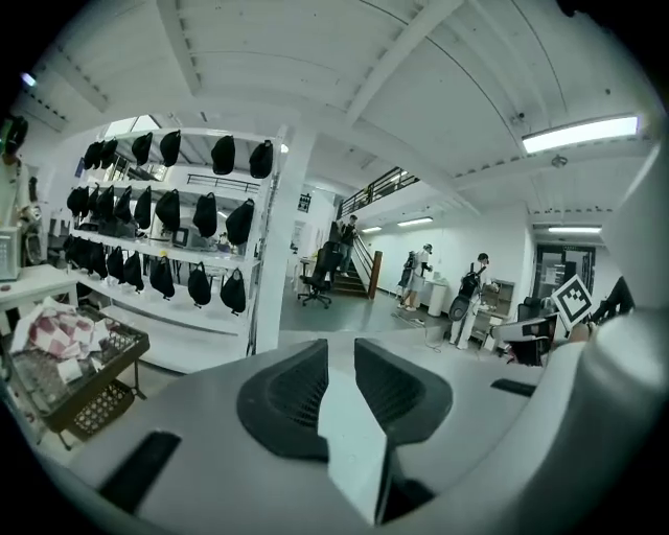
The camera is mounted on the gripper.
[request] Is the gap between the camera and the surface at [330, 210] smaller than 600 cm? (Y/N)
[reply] Y
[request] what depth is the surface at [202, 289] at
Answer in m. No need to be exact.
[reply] 0.75 m
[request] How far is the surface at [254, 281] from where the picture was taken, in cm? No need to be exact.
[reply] 142 cm
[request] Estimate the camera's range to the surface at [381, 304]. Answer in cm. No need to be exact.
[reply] 345 cm
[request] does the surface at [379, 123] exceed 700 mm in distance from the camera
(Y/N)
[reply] Y
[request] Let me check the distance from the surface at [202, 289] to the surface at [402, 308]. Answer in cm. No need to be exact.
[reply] 355 cm
